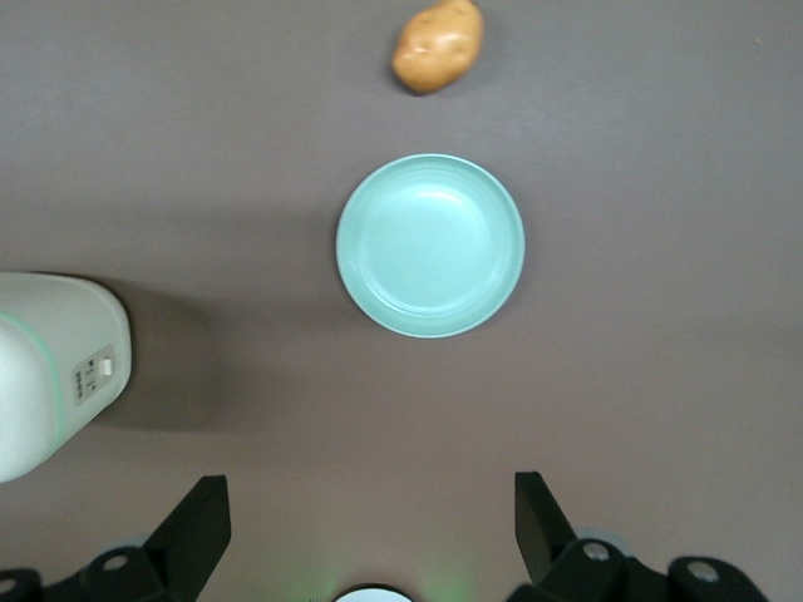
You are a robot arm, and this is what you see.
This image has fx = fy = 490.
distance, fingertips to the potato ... 41.1 cm
